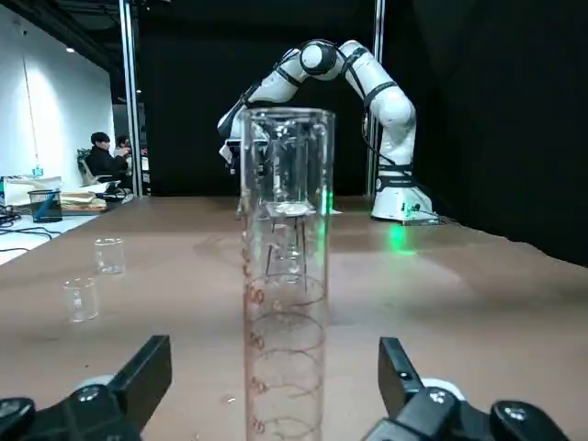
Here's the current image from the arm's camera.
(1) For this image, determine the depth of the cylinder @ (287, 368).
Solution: 130 millimetres from the camera.
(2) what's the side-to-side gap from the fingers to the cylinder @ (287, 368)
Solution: 6 millimetres to the right, more or less.
